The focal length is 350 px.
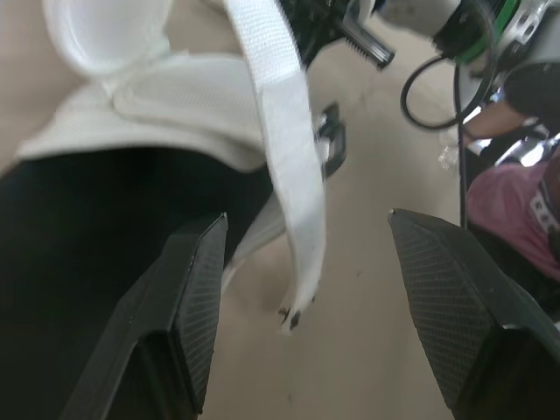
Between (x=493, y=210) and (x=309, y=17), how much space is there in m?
0.89

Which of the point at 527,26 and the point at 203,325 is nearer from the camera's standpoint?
the point at 203,325

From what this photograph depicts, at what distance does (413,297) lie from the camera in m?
0.09

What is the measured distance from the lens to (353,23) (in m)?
0.21

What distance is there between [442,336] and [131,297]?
2.52 inches

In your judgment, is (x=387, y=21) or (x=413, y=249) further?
(x=387, y=21)

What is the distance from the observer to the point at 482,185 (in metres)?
0.94

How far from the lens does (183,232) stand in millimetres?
82

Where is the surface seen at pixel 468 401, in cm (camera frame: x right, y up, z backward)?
(3.5, -3.7, -6.4)

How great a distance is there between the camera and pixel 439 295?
0.237 feet

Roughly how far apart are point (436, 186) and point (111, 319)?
29.1cm

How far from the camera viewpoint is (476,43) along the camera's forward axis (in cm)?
25.9

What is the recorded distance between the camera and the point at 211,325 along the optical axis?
77mm

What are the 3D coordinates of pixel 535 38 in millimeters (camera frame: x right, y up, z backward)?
(185, 123, -249)

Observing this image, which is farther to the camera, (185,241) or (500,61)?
(500,61)

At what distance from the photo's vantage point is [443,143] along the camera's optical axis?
1.124 feet

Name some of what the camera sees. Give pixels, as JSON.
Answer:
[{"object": "loose strap", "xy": [293, 167]}]

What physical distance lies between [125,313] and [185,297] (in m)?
0.01
